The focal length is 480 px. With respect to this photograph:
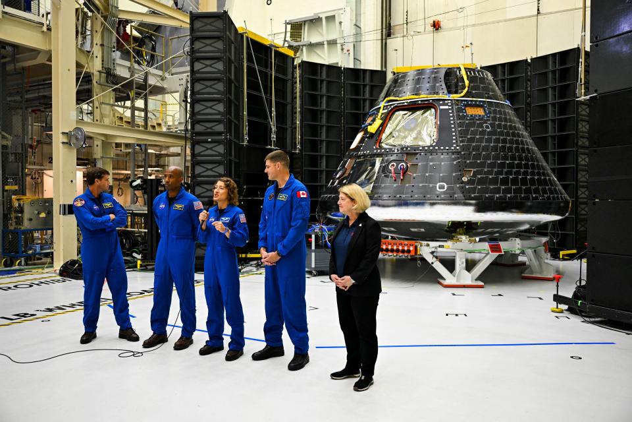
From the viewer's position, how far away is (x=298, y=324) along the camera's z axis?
4297 millimetres

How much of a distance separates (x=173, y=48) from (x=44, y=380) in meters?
20.3

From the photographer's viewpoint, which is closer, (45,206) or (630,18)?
(630,18)

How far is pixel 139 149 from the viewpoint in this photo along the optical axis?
20.4 metres

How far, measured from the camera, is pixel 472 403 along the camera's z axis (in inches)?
142

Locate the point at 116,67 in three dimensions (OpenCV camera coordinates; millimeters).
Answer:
(-5648, -4048, 13602)

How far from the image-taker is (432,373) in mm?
4238

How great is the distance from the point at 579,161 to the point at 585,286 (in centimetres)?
737

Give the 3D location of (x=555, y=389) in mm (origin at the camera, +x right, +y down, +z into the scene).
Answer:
(1936, 1441, 3893)

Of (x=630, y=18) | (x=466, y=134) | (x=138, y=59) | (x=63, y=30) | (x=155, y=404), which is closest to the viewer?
(x=155, y=404)

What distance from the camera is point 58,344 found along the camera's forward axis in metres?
5.04

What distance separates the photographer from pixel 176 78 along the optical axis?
51.4ft

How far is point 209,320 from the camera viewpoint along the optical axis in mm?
4688

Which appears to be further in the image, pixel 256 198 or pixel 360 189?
pixel 256 198

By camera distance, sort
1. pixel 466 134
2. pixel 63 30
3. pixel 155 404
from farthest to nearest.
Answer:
pixel 63 30 → pixel 466 134 → pixel 155 404

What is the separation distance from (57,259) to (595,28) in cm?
1024

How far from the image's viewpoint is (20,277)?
373 inches

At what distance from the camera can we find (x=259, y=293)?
7926 millimetres

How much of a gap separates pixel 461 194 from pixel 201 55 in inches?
237

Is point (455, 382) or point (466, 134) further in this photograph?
point (466, 134)

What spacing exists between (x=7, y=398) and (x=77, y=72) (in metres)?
12.1

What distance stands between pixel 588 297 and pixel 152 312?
489cm

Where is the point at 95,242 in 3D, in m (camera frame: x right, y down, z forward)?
(-2.30, 0.33, 5.03)
